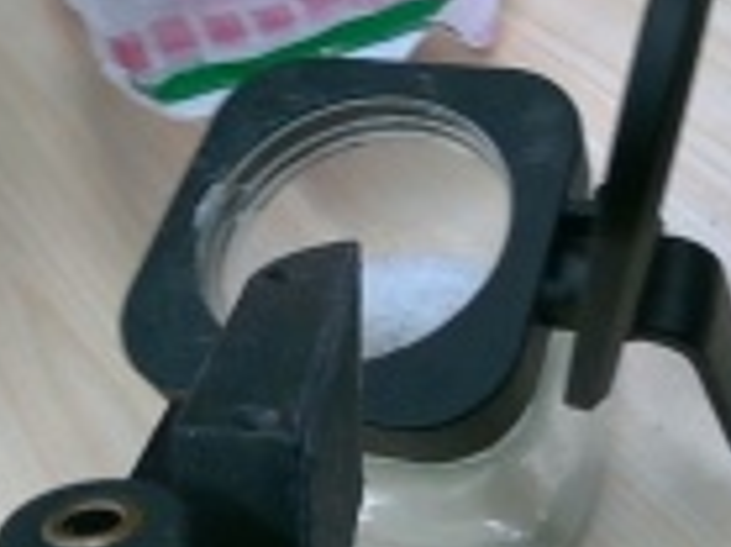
Query: Give me the depth of pixel 565,307. (Unit: meters) Round it.
Result: 0.18 m
Query: Say the depth of pixel 191,528. (Unit: meters) Round it.
Result: 0.07 m
Query: Pixel 644,433 — depth in meters? Round it.
Result: 0.25 m
Query: Report the depth value at pixel 523,465. (Unit: meters) Round it.
Result: 0.25 m
Query: the depth at pixel 354,97 in meters? Round it.
Result: 0.22 m
